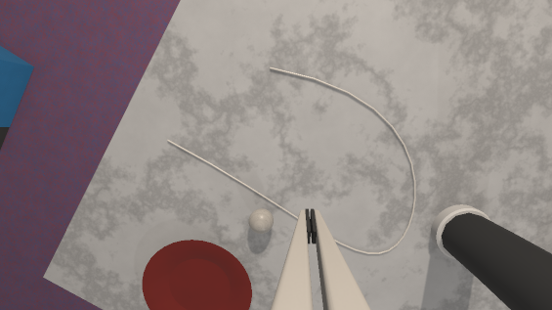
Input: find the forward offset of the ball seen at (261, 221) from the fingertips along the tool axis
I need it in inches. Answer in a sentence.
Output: Only counting the approach direction, the ball seen at (261, 221) is forward of the fingertip plane by 7.2 in.
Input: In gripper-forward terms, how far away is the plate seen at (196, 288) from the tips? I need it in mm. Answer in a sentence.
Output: Moving straight along its axis, the tool tip reaches the level of the plate seen at (196, 288) after 175 mm.
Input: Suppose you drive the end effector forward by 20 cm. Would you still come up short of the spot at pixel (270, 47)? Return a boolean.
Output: True
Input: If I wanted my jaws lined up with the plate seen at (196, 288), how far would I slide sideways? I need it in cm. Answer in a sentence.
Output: Laterally, the plate seen at (196, 288) lies away from the gripper tips by 18.2 cm left.
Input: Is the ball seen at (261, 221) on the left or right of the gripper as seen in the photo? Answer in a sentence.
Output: Relative to the gripper, the ball seen at (261, 221) is on the left.
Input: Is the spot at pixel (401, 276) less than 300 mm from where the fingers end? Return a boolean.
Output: False
